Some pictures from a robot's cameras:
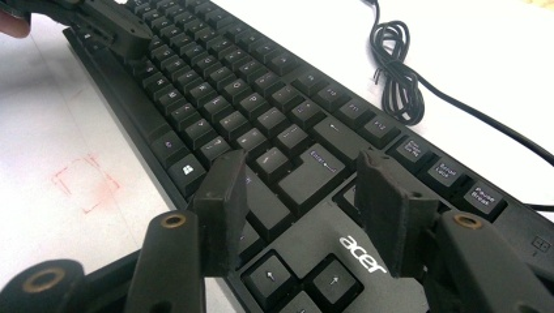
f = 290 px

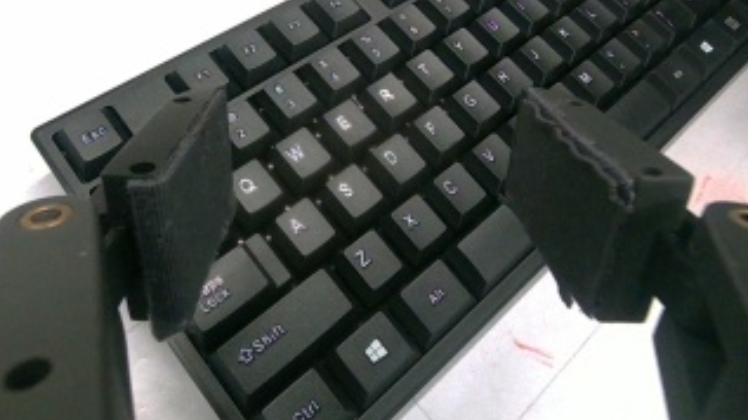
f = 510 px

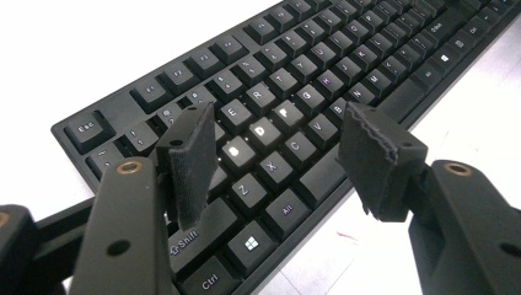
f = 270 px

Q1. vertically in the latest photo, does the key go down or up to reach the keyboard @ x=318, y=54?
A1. up

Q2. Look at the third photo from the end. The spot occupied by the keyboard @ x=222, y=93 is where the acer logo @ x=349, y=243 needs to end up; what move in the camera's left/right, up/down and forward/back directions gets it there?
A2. left by 7.0 cm; up by 8.2 cm; forward by 6.2 cm

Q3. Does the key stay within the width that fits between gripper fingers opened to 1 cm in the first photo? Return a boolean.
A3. false

